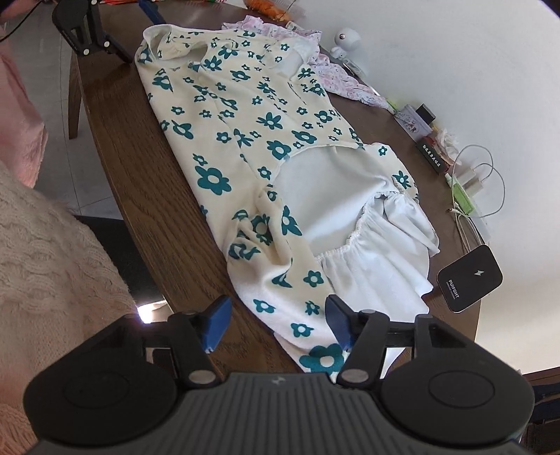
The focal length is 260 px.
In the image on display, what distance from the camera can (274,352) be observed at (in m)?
0.170

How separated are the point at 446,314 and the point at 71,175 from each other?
1.234m

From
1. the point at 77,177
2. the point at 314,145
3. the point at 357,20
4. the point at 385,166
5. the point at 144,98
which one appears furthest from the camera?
the point at 77,177

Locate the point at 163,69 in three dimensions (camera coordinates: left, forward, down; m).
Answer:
(0.141, 0.245, -0.202)

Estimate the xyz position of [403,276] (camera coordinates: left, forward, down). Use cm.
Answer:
(-13.8, 26.7, 4.4)

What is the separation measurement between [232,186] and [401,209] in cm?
21.8

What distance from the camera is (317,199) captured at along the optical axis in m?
0.257

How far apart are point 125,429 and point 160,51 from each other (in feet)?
1.257

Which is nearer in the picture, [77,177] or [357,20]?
[357,20]

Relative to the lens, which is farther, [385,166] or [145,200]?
[385,166]

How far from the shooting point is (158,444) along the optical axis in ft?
0.106

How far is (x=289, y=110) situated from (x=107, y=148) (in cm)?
24.7

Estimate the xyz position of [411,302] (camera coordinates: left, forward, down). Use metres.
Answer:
(-0.141, 0.249, 0.069)

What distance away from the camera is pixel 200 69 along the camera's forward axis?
0.941 feet

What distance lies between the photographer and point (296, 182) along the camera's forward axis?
26.2cm

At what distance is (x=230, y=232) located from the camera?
0.618 feet

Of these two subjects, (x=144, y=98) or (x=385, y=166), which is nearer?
(x=144, y=98)

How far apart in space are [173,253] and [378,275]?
0.622ft

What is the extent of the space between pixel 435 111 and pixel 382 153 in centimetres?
47.8

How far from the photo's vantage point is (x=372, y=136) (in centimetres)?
46.3

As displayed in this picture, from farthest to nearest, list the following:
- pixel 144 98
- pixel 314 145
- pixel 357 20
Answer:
pixel 357 20 → pixel 314 145 → pixel 144 98

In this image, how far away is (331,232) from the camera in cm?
24.2

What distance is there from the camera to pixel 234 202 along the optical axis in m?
0.206
